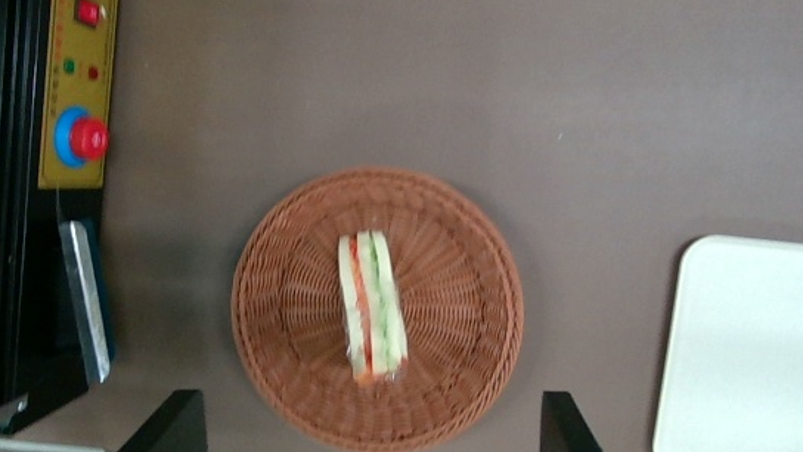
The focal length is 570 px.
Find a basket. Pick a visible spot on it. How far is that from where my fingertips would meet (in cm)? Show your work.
Where the fingertips would meet: pixel (377, 399), depth ≈ 16.3 cm
Basket: pixel (453, 266), depth ≈ 59.8 cm
Ahead = object depth − fingertip depth = 59.8 − 16.3 = 43.5 cm
Right of the fingertips ≈ 4.7 cm
Down from the fingertips ≈ 0.0 cm
Total distance = √(ahead² + right² + down²) = √(43.5² + 4.7² + 0.0²) = 43.8 cm
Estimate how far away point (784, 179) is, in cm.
57.9
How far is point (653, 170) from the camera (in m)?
0.587
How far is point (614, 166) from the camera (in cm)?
58.9
